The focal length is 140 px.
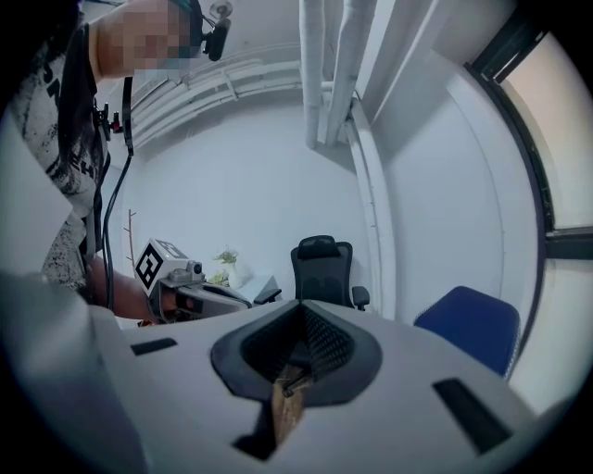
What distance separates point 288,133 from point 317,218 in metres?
1.02

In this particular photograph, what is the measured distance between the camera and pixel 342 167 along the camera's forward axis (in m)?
1.31

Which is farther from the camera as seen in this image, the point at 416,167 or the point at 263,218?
the point at 263,218

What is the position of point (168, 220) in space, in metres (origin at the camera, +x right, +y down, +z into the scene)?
(-1.718, -0.176, 1.453)

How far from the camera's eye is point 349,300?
97.1 cm

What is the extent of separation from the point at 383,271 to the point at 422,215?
407 millimetres

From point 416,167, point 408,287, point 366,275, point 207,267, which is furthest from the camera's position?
point 207,267

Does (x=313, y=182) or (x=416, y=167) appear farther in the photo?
(x=313, y=182)

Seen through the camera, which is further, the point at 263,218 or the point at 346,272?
the point at 263,218

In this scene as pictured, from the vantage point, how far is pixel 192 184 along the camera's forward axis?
1.44 m

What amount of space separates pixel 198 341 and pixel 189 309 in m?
0.18

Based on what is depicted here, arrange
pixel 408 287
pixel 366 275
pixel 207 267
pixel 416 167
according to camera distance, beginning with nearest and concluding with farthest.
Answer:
pixel 416 167, pixel 408 287, pixel 366 275, pixel 207 267

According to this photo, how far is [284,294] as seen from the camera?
4.244ft

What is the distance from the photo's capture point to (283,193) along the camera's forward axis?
1341mm

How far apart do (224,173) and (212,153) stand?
0.40 meters

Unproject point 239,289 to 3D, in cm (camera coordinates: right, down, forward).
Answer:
(-45.3, 42.7, 99.3)

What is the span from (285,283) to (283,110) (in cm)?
200.5

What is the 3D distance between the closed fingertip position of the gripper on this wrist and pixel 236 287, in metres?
1.09

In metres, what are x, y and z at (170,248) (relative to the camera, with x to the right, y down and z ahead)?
(-0.218, 0.025, 0.191)

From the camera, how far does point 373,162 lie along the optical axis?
2.440 ft

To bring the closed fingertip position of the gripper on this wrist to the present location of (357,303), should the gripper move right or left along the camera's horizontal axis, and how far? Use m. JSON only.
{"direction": "right", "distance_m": 0.283}

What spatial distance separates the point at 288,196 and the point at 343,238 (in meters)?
0.66

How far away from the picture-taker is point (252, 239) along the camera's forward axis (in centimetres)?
134.4

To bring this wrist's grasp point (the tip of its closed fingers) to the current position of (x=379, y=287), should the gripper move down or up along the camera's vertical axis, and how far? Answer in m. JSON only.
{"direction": "down", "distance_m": 0.316}

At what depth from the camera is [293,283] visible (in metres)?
1.29

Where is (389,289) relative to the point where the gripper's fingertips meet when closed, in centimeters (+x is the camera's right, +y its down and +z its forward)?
(55.6, 28.0, 61.7)

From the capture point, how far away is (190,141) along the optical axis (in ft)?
4.88
